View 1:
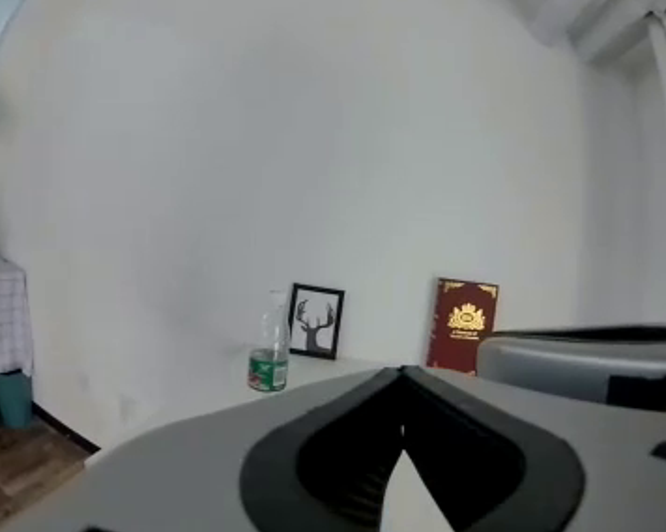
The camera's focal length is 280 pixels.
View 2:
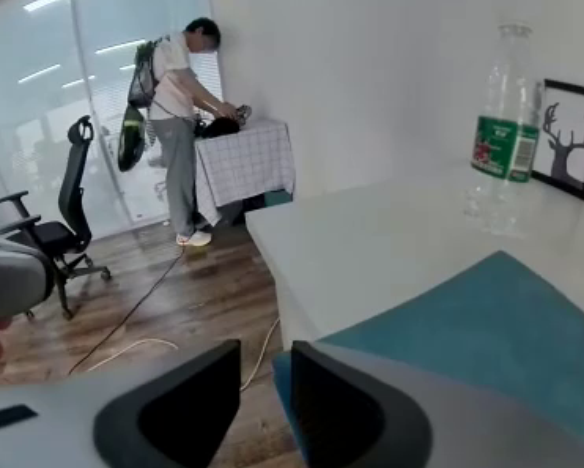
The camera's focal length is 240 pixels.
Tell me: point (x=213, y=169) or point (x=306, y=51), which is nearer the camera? point (x=306, y=51)
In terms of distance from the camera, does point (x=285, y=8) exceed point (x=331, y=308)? yes
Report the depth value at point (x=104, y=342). 92.1 cm
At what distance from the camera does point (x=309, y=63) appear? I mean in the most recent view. 102.7 cm
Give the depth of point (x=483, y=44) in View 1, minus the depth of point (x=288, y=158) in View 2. -90.1 cm
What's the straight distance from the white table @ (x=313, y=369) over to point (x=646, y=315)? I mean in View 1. 113.4 cm
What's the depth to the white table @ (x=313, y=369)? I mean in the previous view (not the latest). 73.2 cm
